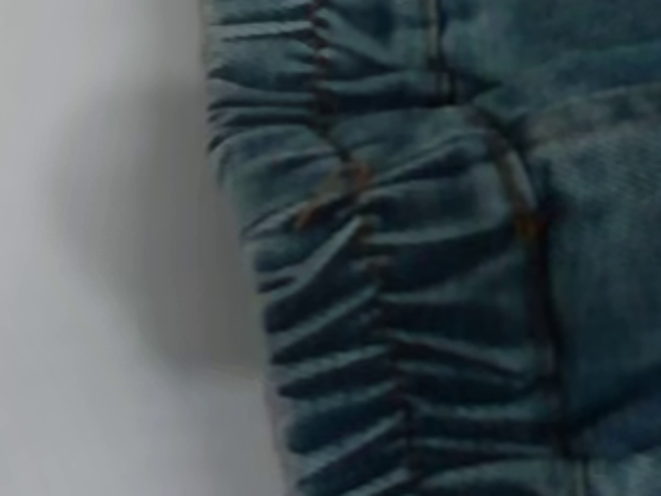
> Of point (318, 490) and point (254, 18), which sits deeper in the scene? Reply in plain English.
Comparing point (254, 18) and point (318, 490), the more distant object is point (254, 18).
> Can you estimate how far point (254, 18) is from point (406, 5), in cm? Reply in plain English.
Between point (406, 5) and point (254, 18), the distance is 3.6 cm.
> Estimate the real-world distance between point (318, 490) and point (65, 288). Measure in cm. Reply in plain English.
As the crow flies, point (318, 490) to point (65, 288) is 7.4 cm.
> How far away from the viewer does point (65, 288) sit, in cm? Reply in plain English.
By my estimate, point (65, 288) is 29.1 cm from the camera.
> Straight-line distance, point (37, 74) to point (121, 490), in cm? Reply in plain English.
Point (37, 74) and point (121, 490) are 10.1 cm apart.
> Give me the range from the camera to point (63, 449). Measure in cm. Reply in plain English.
The estimated depth of point (63, 449) from the camera is 27.9 cm.
